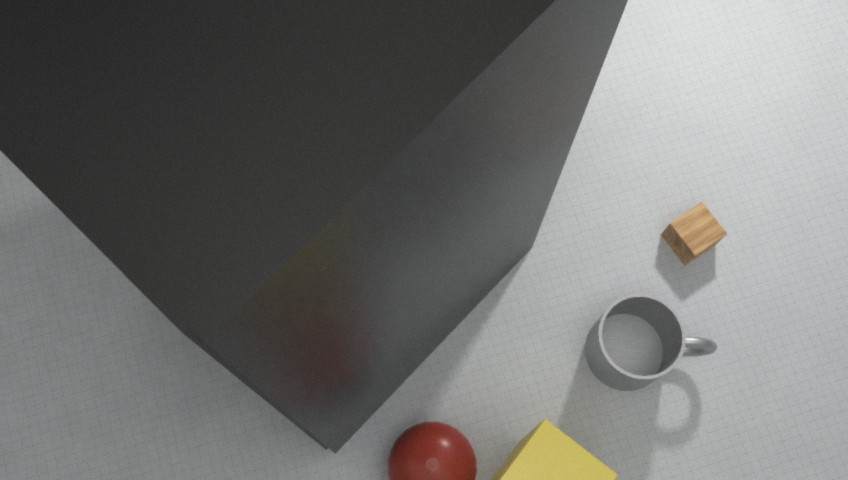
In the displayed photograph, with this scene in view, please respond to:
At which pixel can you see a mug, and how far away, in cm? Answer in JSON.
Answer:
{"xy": [639, 342], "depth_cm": 93.8}

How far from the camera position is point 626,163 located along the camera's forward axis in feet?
3.266

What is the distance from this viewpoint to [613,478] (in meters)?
0.707

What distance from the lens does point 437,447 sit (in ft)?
2.764

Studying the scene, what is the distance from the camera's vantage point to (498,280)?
3.100 feet

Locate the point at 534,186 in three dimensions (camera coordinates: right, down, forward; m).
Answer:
(0.081, -0.039, 0.711)

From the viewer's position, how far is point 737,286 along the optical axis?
95.8 centimetres

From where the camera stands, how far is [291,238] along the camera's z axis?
37.9cm

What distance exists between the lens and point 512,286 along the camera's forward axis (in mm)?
958

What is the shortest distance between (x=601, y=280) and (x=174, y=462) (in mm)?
446

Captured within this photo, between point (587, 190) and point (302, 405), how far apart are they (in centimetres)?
47.4

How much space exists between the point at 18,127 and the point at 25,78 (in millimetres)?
22

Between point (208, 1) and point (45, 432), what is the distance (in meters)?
0.640

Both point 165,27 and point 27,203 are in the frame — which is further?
point 27,203

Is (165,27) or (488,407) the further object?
(488,407)

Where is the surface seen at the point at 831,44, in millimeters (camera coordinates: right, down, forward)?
(435, -209, 1034)

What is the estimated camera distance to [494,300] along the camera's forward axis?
0.954m

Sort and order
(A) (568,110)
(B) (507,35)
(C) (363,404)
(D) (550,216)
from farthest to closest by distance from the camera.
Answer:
(D) (550,216) > (C) (363,404) > (A) (568,110) > (B) (507,35)
